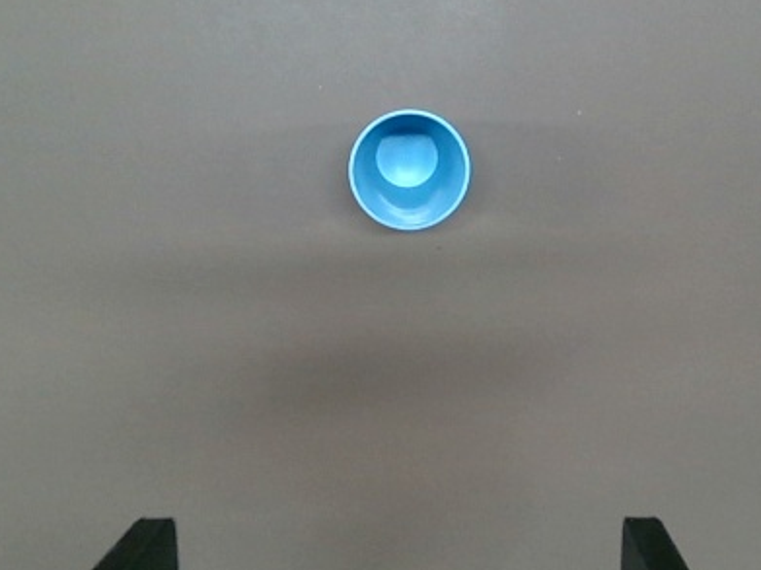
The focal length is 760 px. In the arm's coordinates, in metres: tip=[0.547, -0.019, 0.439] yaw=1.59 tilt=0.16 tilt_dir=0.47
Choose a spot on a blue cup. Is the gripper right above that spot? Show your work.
Blue cup: at (411, 158)
Going straight down, the gripper lands at: (395, 202)
Gap right in the image ≈ 0.014 m
Gap up in the image ≈ 0.032 m
Image right, in the arm's axes = (cos(yaw), sin(yaw)) = (cos(1.59), sin(1.59)) = (-0.019, 1.000)
Image up, in the arm's axes = (-sin(yaw), cos(yaw)) = (-1.000, -0.019)
Move = gap right * image right + gap up * image up = 0.014 * (-0.019, 1.000) + 0.032 * (-1.000, -0.019) = (-0.032, 0.013) m
Goal = tip + move = (0.547, -0.019) + (-0.032, 0.013) = (0.515, -0.006) m
Distance to move = sqrt((-0.032)^2 + 0.013^2) = 0.035 m
Lined up (within 0.02 m)? 0.035 >= 0.02, so no
